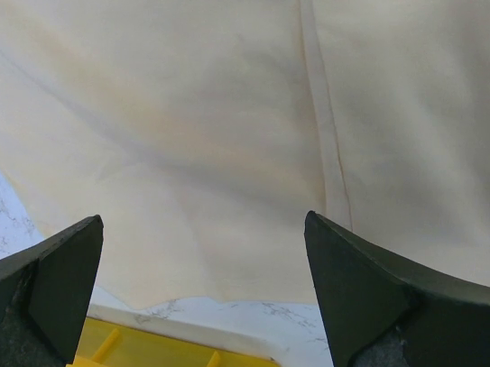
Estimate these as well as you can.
How far does the cloth seen at (196, 102) sit from the gripper fingertips (cm)? No need to be exact. Answer in a sentence.
The gap is 7 centimetres.
Compute the lateral displacement of the yellow crate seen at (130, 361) from the center of the fingertips. Answer in cm. No need to be exact. Tell me briefly.
Just about 7 centimetres left.
